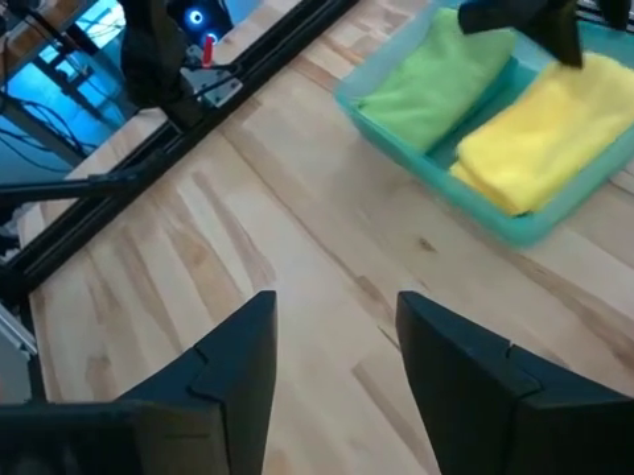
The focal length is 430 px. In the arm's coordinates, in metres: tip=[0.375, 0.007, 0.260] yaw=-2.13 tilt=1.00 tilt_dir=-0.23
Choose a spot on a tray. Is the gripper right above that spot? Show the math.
Tray: pixel (503, 219)
Where the gripper would land: (484, 438)
Error right in the picture ≈ 0.051 m
Error up in the picture ≈ 0.154 m
Picture right, in the arm's axes = (cos(yaw), sin(yaw)) = (cos(-2.13), sin(-2.13)) = (-0.531, -0.848)
Picture up, in the arm's axes = (-sin(yaw), cos(yaw)) = (0.848, -0.531)
Move = error right * picture right + error up * picture up = 0.051 * (-0.531, -0.848) + 0.154 * (0.848, -0.531) = (0.104, -0.125) m
Goal = tip + move = (0.375, 0.007) + (0.104, -0.125) = (0.479, -0.118) m
Distance to move = sqrt(0.104^2 + (-0.125)^2) = 0.163 m
Lined up (within 0.02 m)? 0.163 >= 0.02, so no
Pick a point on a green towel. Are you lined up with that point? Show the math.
Green towel: pixel (435, 81)
Where the gripper would land: (484, 438)
Error right in the picture ≈ 0.024 m (as if seen from straight overhead; perspective puts the point's pixel left of the landing spot)
Error up in the picture ≈ 0.319 m
Picture right, in the arm's axes = (cos(yaw), sin(yaw)) = (cos(-2.13), sin(-2.13)) = (-0.531, -0.848)
Picture up, in the arm's axes = (-sin(yaw), cos(yaw)) = (0.848, -0.531)
Move = error right * picture right + error up * picture up = 0.024 * (-0.531, -0.848) + 0.319 * (0.848, -0.531) = (0.258, -0.190) m
Goal = tip + move = (0.375, 0.007) + (0.258, -0.190) = (0.633, -0.183) m
Distance to move = sqrt(0.258^2 + (-0.190)^2) = 0.320 m
Lined up (within 0.02 m)? 0.320 >= 0.02, so no
